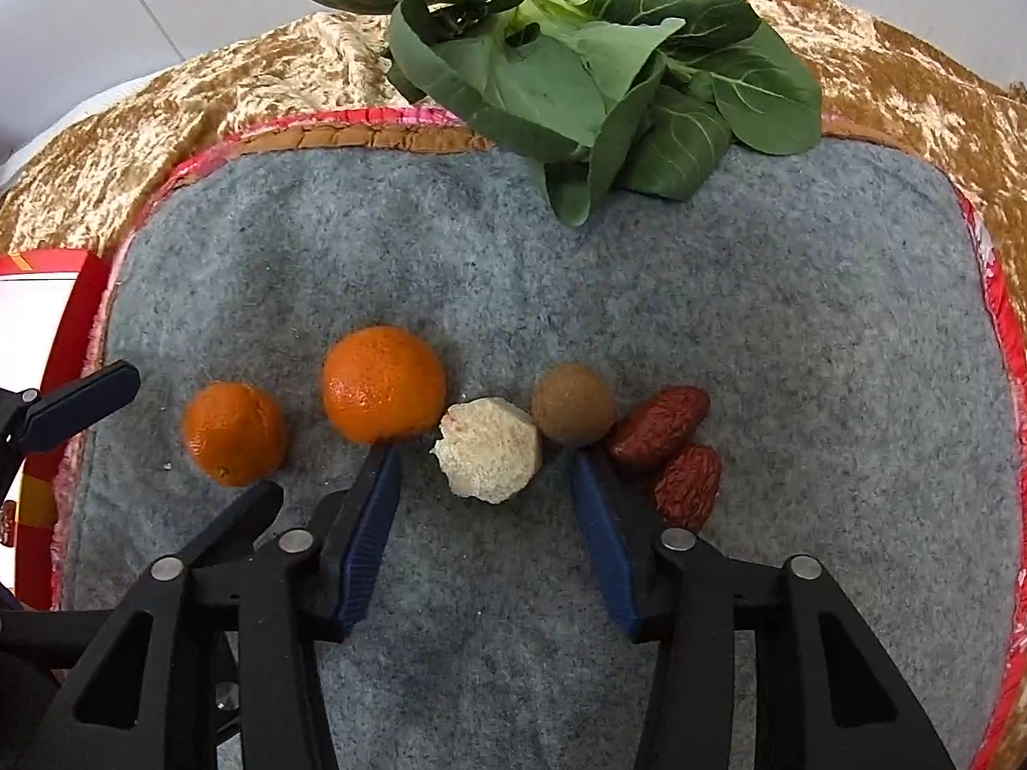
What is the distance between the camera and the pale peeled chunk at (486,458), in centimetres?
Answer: 11.0 centimetres.
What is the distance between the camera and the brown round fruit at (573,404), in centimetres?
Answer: 10.6 centimetres.
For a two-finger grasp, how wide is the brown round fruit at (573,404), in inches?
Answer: 0.8 inches.
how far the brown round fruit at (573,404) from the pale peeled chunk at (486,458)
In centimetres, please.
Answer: 2.5 centimetres.
